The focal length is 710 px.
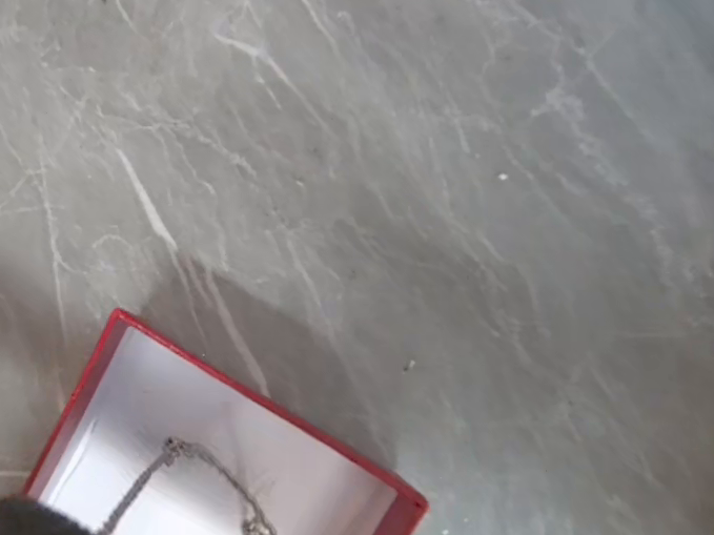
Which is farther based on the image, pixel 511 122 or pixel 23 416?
pixel 511 122

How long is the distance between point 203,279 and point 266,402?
36 mm

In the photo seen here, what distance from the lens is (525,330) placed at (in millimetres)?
206

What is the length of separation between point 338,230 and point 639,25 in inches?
3.61

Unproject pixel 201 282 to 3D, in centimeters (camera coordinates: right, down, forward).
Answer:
(-4.4, 0.4, 19.4)

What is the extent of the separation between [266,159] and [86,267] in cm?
5.8

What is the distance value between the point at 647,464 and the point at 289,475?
8.8 cm

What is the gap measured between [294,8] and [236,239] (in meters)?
0.063

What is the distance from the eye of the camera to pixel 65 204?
0.624 feet

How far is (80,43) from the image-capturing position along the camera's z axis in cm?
19.6

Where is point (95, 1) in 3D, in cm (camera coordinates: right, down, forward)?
(-7.6, -7.4, 19.8)

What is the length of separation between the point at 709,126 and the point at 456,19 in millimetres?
67

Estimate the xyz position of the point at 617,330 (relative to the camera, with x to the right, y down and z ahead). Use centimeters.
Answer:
(6.1, 1.5, 21.0)

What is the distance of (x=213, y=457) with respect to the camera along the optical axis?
0.190 meters

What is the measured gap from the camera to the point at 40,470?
0.571ft

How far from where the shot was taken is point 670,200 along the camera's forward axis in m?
0.216

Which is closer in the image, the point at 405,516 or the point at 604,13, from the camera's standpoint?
the point at 405,516

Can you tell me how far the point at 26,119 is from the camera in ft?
0.626

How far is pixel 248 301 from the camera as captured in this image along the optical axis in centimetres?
19.6

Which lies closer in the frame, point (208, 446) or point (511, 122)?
point (208, 446)

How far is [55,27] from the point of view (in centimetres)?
19.5
